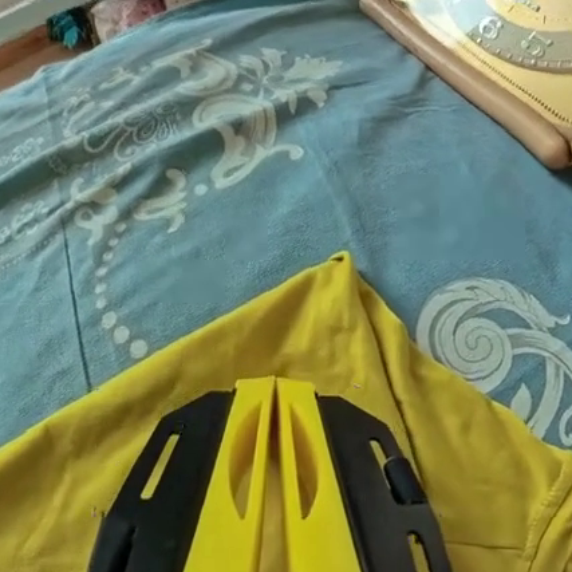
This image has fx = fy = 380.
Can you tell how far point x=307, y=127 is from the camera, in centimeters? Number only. 29.5
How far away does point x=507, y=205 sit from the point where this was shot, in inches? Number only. 10.2
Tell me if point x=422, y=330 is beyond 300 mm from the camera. no
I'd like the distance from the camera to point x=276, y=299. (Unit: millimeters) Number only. 198
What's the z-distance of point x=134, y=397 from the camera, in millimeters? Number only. 171
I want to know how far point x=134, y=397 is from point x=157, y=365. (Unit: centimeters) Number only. 2.0
